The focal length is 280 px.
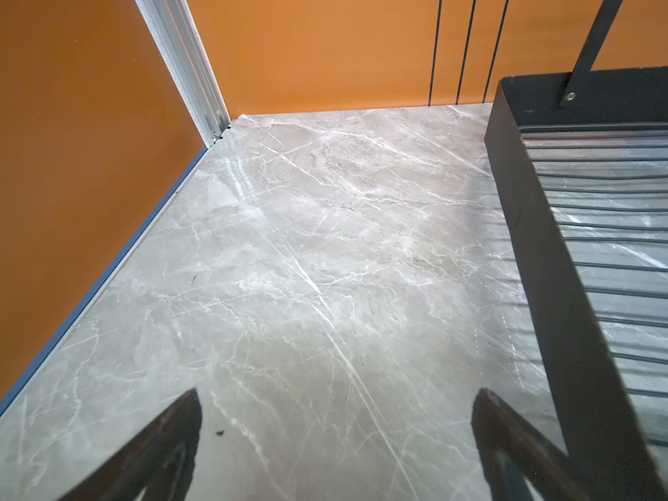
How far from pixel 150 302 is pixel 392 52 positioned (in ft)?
1.271

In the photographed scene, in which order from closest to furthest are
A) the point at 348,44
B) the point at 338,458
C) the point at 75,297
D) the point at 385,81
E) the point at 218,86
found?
the point at 338,458, the point at 75,297, the point at 348,44, the point at 385,81, the point at 218,86

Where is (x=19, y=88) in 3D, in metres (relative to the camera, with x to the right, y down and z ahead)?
(-0.258, -0.125, 0.231)

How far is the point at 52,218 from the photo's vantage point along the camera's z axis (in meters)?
0.258

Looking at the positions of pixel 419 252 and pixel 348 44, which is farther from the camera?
pixel 348 44

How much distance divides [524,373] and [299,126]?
1.163 ft

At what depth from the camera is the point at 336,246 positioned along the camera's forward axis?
0.238 metres

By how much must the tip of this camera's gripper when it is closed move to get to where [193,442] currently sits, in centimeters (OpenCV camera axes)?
(-4.4, 0.6, -0.7)

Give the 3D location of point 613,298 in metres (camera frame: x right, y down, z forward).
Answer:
(0.177, 0.028, 0.175)

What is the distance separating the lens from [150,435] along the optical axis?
0.071 meters

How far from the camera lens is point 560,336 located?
0.415ft

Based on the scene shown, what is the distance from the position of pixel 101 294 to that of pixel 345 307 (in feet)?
0.685

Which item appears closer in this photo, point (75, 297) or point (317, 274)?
point (317, 274)

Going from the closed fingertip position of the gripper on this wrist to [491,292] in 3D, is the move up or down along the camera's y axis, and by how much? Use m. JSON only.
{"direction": "up", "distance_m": 0.022}

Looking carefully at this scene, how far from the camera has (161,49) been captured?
36.6 centimetres

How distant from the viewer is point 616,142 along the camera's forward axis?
9.85 inches

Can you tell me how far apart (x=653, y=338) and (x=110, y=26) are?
524 mm

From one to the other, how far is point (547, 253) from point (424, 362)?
87 millimetres

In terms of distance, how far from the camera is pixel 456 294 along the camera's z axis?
7.68 inches

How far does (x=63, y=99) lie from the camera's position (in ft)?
0.862

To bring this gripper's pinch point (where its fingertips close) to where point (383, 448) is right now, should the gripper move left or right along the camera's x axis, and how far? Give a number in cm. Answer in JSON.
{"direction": "right", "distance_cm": 2.5}

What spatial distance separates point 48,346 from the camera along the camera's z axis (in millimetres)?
250

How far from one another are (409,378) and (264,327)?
10.2cm

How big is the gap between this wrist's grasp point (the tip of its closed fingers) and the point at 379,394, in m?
0.078

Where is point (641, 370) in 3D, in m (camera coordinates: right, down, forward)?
(0.166, 0.060, 0.150)

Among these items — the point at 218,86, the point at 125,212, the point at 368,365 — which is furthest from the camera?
the point at 218,86

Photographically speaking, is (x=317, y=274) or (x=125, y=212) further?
(x=125, y=212)
